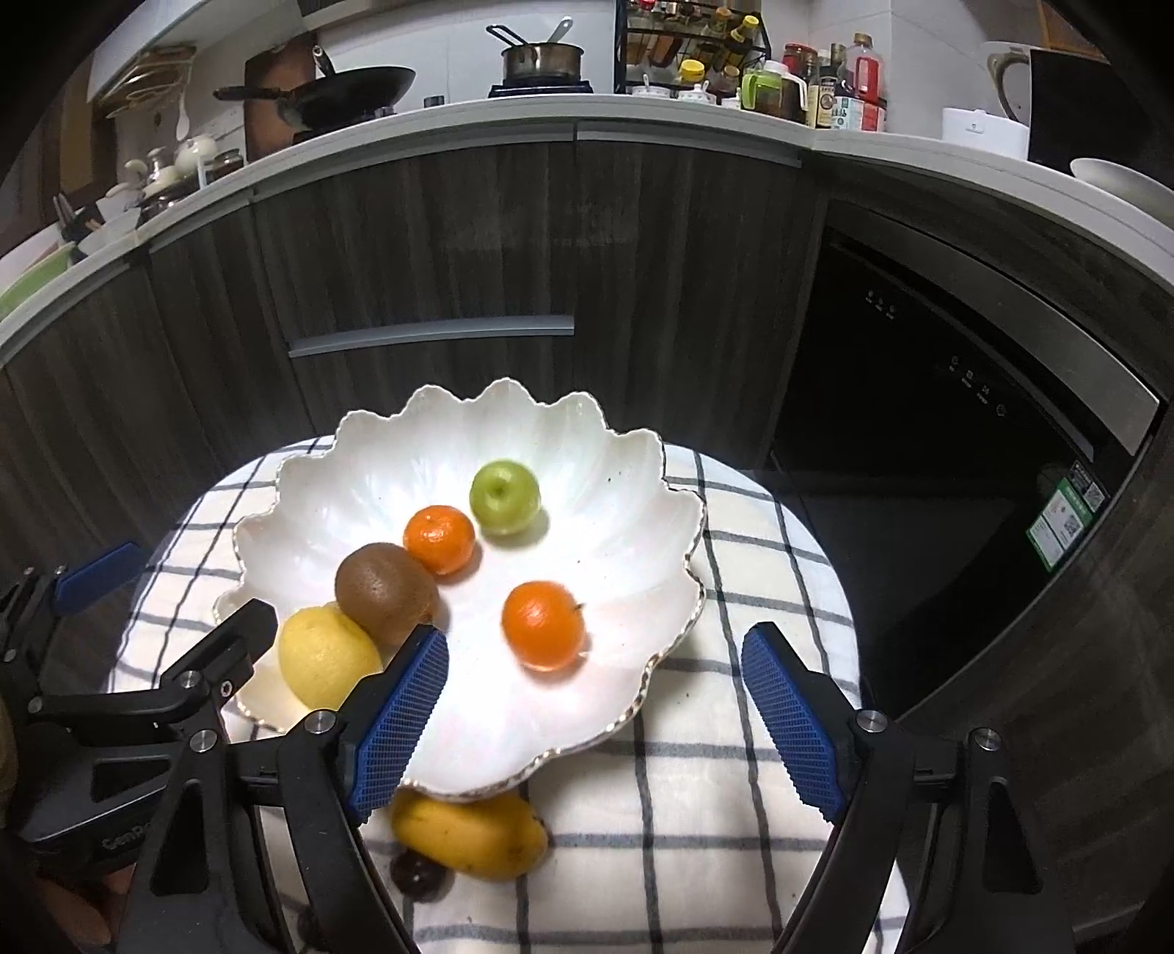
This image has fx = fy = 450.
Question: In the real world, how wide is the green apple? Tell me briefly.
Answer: The breadth of the green apple is about 4.6 centimetres.

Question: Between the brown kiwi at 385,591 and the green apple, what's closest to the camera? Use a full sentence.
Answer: In the depth comparison of the brown kiwi at 385,591 and the green apple, the closer one is the brown kiwi.

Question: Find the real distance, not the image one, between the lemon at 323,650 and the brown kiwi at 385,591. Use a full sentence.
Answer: The distance from the lemon at 323,650 to the brown kiwi at 385,591 is 4.8 centimetres.

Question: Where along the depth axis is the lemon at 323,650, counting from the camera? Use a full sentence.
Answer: From the viewpoint of this photo, the lemon at 323,650 is 18.1 centimetres away.

